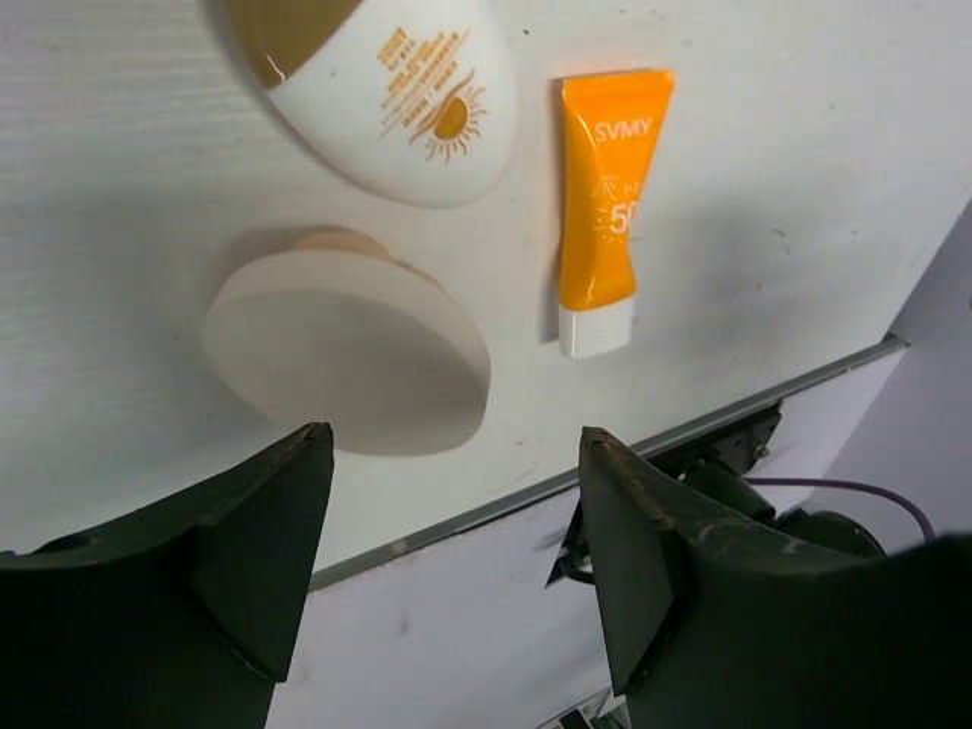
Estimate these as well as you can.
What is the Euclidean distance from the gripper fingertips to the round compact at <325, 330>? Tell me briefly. About 4.8 centimeters straight-line.
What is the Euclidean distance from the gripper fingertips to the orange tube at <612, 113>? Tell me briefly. About 13.0 centimeters straight-line.
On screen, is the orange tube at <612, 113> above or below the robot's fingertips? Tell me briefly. The orange tube at <612, 113> appears above the robot's fingertips in the picture.
